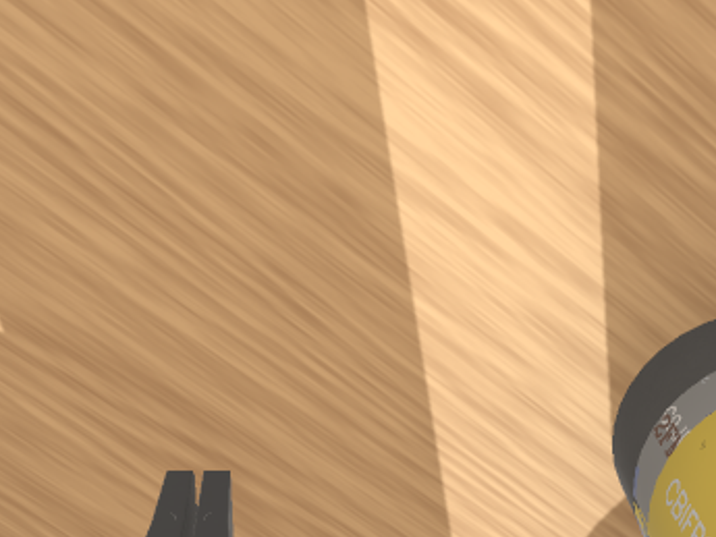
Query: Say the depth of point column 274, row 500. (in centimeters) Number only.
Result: 21.0
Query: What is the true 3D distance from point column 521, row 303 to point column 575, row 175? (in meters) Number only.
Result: 0.023
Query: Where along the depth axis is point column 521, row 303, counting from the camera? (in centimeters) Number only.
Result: 19.8
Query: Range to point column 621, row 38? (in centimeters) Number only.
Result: 18.2
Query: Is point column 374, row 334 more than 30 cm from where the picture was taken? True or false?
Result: false
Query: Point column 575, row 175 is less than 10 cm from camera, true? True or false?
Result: false
